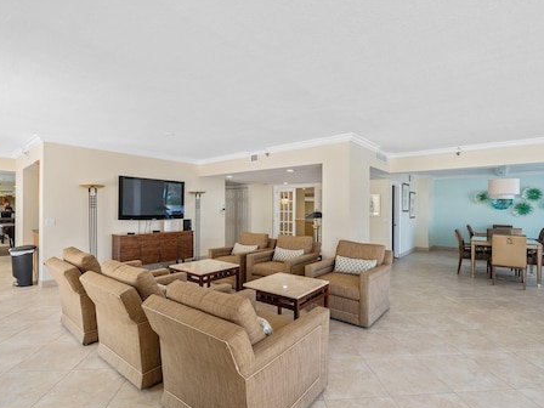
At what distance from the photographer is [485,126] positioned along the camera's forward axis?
429cm

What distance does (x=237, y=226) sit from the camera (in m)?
9.56

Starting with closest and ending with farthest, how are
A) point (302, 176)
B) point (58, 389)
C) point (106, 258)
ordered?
point (58, 389) → point (106, 258) → point (302, 176)

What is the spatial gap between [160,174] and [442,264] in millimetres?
6766

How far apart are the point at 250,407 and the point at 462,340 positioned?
260 cm

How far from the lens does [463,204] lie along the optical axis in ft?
28.9

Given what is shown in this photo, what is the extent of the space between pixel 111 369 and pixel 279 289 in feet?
5.33

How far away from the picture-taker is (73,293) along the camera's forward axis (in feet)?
9.48

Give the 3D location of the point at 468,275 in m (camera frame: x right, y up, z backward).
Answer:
(3.92, -1.44, -5.93)

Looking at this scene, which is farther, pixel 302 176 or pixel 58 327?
pixel 302 176

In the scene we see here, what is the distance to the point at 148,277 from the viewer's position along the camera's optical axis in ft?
7.48

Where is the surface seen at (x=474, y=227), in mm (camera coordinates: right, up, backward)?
(5822, -711, -8641)

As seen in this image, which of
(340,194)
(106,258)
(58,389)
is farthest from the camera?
(106,258)

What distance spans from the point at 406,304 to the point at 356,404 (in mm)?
2527

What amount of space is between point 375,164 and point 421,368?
3.86 m

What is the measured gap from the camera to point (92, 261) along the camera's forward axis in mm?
2996

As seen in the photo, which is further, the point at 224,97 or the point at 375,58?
the point at 224,97

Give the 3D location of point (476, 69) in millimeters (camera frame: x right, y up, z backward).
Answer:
(1703, 1104, -2590)

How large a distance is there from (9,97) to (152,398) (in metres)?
3.39

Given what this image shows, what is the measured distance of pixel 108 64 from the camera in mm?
2547

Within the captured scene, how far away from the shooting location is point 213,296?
5.59 ft

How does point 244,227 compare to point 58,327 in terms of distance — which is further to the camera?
point 244,227

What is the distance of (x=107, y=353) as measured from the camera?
2.52m
